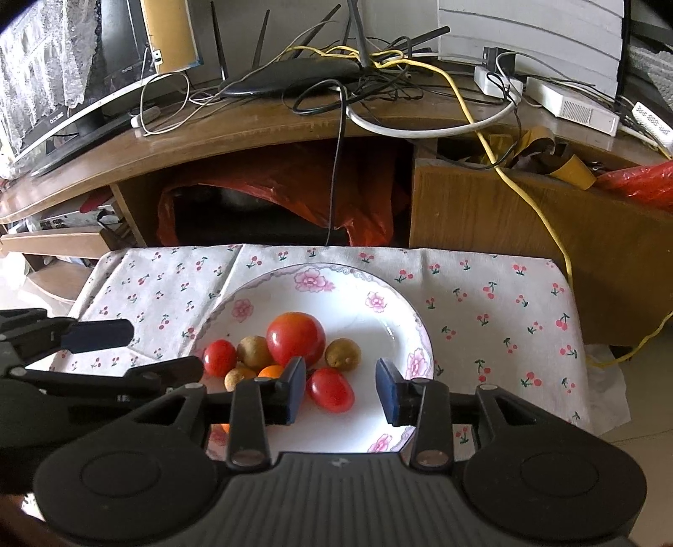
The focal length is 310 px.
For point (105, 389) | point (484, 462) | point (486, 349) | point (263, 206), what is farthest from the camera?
point (263, 206)

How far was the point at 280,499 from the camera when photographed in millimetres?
45

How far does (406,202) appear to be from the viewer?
44.7 cm

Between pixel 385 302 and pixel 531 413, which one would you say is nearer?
pixel 531 413

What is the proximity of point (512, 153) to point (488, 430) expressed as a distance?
0.26 meters

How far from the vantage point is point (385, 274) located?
28.6 centimetres

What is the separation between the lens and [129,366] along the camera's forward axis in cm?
25.7

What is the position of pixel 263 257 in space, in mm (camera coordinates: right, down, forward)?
(-79, -36, 319)

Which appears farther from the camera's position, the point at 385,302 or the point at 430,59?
the point at 430,59

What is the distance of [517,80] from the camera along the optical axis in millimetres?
291

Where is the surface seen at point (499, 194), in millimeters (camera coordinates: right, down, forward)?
(141, -86, 243)

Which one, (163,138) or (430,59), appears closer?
(163,138)

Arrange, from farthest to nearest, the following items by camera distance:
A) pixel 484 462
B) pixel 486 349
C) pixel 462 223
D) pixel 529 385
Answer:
pixel 462 223 > pixel 486 349 > pixel 529 385 > pixel 484 462

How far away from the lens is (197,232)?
42.7cm

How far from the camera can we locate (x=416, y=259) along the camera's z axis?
0.948 ft

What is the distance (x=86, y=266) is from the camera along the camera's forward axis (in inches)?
23.97

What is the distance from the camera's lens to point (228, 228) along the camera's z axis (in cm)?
42.4

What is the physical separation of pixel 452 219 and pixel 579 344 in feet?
0.54

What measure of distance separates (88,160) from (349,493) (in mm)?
607

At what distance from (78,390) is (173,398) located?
4.8 cm

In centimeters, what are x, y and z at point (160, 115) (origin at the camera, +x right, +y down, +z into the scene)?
(-32.7, -32.2, 43.7)

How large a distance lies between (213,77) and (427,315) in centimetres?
71.6

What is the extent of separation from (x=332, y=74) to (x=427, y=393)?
372 millimetres
